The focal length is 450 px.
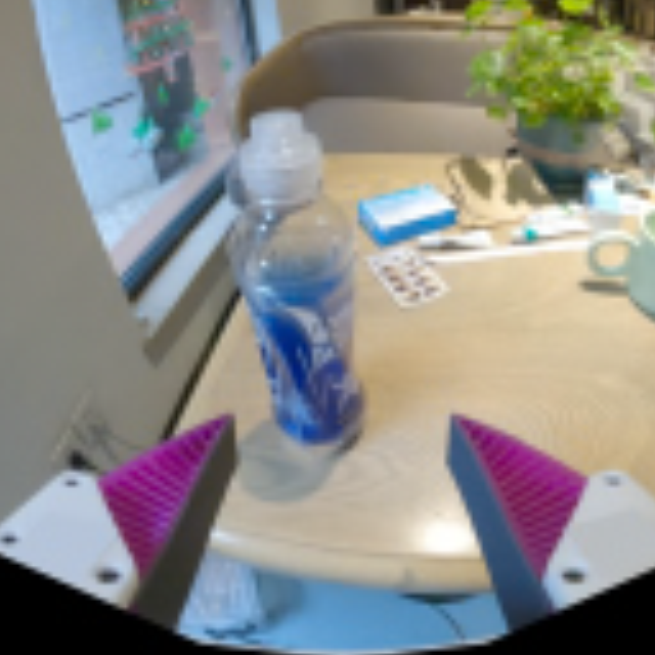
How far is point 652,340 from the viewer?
358 millimetres

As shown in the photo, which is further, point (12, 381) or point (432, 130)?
point (432, 130)

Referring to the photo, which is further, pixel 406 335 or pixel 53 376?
pixel 53 376

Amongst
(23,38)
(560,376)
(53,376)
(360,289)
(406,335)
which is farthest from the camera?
(53,376)

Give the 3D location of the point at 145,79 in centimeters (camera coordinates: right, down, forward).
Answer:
(-55.1, -70.6, 109.1)

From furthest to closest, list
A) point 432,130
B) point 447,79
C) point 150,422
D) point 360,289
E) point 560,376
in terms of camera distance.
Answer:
point 447,79
point 432,130
point 150,422
point 360,289
point 560,376

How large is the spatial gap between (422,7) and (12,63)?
343.1 cm

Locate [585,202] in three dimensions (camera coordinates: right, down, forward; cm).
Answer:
(36.2, -16.3, 53.2)

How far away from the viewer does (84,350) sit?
2.720ft

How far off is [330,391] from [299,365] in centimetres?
3.4

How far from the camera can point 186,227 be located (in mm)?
1374

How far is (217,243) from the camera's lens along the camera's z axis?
1.306 metres

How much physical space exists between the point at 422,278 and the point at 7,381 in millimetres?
706

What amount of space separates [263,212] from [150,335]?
91.3 centimetres

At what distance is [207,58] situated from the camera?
1355 millimetres

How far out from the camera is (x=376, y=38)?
1314mm

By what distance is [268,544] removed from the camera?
283 millimetres

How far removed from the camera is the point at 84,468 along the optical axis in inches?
33.00

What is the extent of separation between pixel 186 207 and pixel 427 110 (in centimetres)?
87.6

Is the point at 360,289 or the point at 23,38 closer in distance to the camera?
the point at 360,289

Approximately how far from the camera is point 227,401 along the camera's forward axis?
38.1cm

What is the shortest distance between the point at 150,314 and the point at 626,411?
1061 mm

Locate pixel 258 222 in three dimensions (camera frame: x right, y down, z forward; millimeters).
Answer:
(-37, -54, 229)
